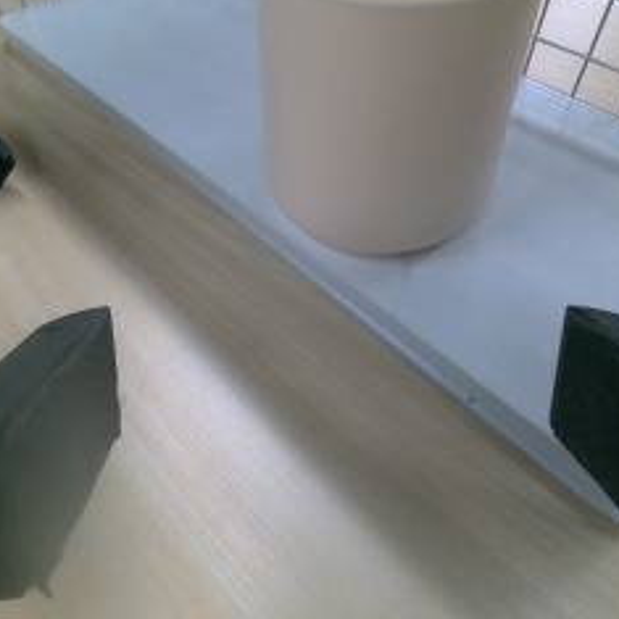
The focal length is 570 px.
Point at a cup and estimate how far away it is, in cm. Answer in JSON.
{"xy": [391, 111], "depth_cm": 15.7}
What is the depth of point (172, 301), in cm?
21.7
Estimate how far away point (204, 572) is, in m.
0.157
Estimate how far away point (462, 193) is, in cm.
18.8
